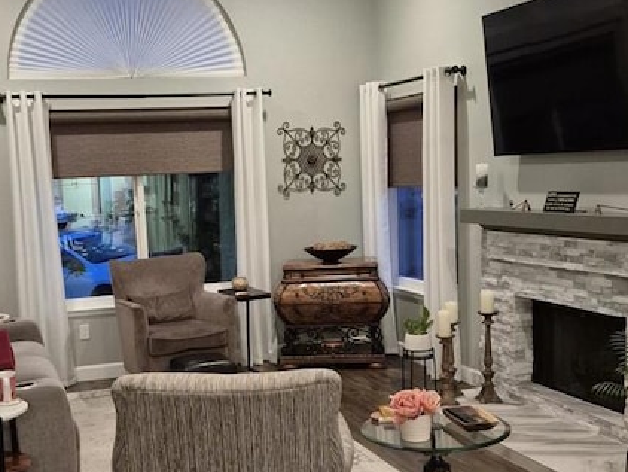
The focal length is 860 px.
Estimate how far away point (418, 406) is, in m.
2.918
